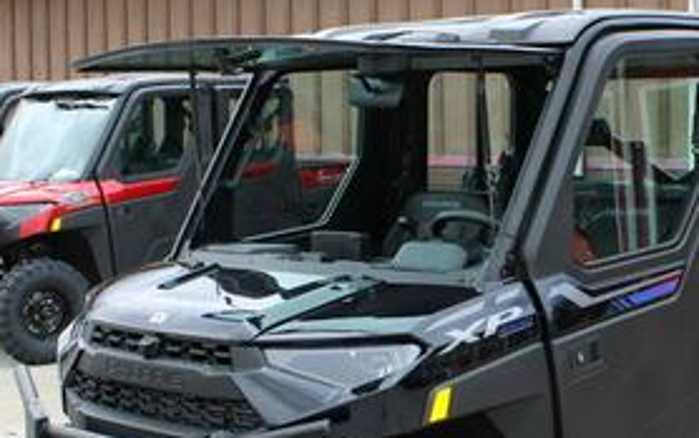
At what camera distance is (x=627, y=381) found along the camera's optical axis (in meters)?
4.01

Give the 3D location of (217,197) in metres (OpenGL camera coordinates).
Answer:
(-0.43, 0.07, -4.83)

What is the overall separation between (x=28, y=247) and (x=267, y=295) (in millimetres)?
6629

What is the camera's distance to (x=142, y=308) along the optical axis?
13.4ft

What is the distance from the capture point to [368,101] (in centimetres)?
455

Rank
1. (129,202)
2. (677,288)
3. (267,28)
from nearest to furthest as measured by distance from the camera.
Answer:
1. (677,288)
2. (129,202)
3. (267,28)

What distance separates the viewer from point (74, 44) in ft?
57.1

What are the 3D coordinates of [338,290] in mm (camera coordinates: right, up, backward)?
(-29, -198, -3925)

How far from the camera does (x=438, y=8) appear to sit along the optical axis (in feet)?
41.7

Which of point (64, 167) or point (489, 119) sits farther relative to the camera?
point (64, 167)

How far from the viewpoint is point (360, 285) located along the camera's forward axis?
3.96 meters

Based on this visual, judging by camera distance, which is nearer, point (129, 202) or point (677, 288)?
point (677, 288)

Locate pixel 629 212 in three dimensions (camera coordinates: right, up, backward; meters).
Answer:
(0.83, 0.02, -4.14)

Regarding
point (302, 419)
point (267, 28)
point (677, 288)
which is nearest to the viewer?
point (302, 419)

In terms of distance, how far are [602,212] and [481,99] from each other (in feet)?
1.71

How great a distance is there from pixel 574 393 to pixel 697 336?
22.9 inches

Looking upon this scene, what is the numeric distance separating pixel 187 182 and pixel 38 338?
1.58 m

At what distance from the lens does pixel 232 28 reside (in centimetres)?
1487

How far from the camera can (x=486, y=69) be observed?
4229mm

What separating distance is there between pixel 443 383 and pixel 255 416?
0.48 metres

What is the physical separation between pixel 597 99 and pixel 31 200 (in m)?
6.72

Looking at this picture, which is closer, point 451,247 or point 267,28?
point 451,247

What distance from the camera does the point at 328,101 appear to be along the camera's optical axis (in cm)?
466
